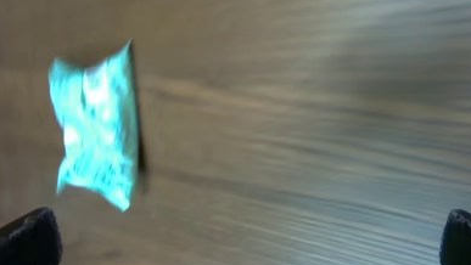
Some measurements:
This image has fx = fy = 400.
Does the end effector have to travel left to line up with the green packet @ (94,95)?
Yes
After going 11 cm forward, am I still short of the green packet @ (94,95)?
Yes
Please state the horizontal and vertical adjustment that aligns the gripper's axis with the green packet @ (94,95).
Left 11.8 cm, down 5.8 cm
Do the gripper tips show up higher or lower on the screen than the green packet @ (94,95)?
Lower
